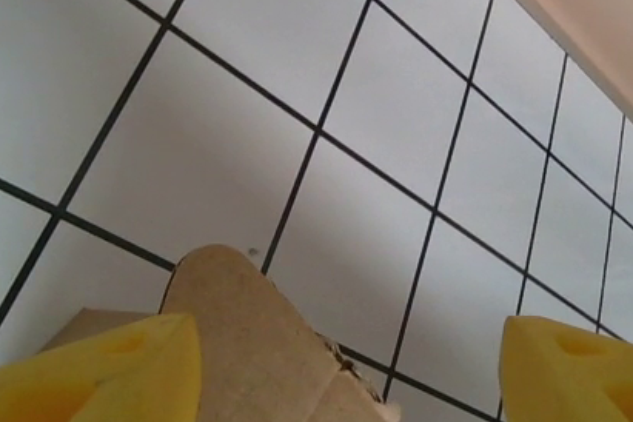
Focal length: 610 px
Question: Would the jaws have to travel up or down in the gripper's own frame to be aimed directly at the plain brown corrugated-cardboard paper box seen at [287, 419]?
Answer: down

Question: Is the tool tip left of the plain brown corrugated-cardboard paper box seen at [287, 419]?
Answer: no

